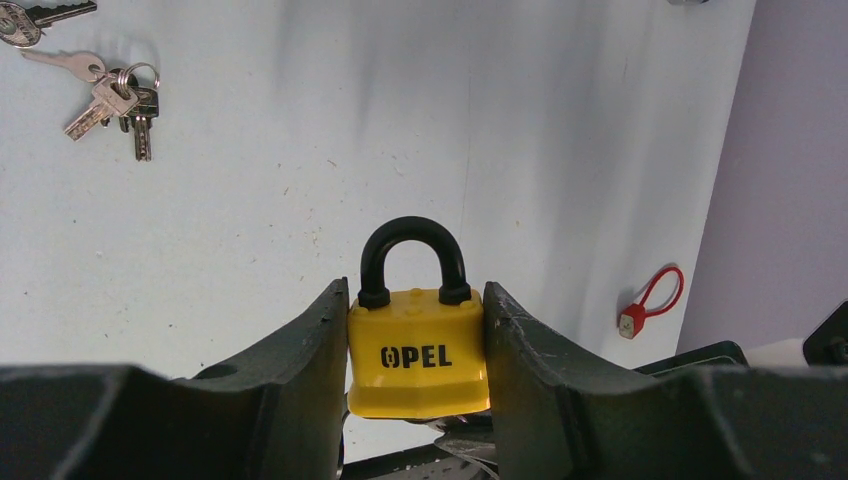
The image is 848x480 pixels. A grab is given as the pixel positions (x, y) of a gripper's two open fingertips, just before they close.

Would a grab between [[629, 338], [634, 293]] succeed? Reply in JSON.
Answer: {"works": true}

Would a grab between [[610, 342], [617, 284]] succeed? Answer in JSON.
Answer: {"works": false, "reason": "misses"}

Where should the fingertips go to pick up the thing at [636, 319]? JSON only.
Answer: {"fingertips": [[620, 348], [630, 292]]}

